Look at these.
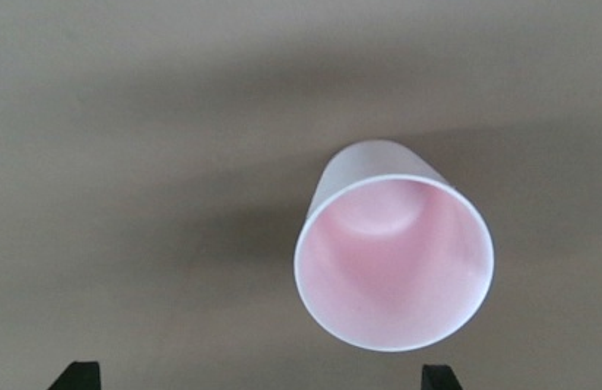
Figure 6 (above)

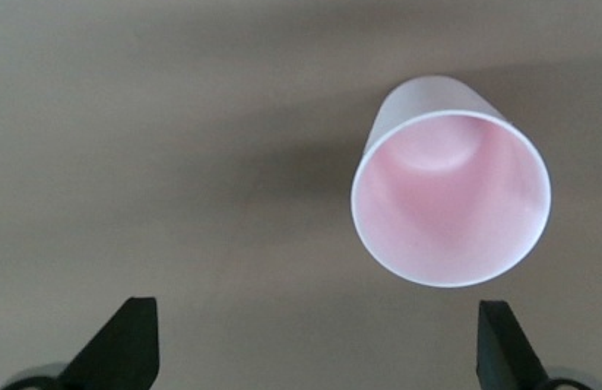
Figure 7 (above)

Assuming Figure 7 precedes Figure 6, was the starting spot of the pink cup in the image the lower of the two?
No.
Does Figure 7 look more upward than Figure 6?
No.
